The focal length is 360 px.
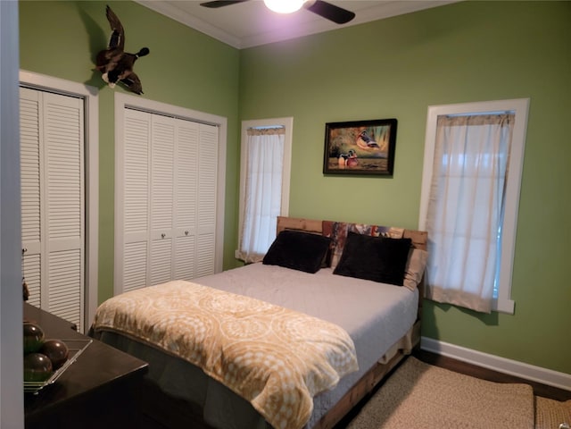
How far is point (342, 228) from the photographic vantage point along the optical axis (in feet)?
11.3

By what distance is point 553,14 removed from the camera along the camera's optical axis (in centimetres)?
256

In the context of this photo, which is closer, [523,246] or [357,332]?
[357,332]

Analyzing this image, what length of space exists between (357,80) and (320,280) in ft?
6.30

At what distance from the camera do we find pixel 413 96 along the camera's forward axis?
10.4 feet

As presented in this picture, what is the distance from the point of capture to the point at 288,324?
1.87m

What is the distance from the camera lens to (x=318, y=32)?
3645 millimetres

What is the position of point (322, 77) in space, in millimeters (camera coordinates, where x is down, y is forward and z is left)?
(-1377, 3652, -372)

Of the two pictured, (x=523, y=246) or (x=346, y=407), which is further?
(x=523, y=246)

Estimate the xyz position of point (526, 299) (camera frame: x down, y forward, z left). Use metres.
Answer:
(0.64, 2.74, -1.82)

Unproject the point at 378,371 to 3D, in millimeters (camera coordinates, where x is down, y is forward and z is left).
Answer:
(1052, 2439, -626)

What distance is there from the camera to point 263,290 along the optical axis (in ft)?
8.45

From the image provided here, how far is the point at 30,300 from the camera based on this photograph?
268 cm

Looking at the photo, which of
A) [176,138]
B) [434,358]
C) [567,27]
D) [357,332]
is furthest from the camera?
[176,138]

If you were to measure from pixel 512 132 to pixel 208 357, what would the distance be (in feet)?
8.67

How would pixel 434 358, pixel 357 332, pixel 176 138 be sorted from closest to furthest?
pixel 357 332, pixel 434 358, pixel 176 138

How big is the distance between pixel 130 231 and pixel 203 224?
2.86 feet

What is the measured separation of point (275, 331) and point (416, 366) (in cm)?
163

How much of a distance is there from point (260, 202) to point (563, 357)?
9.76ft

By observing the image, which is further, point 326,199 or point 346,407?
point 326,199

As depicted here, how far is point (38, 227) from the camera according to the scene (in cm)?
267

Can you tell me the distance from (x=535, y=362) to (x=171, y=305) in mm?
2683

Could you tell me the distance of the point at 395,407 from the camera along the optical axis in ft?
7.55
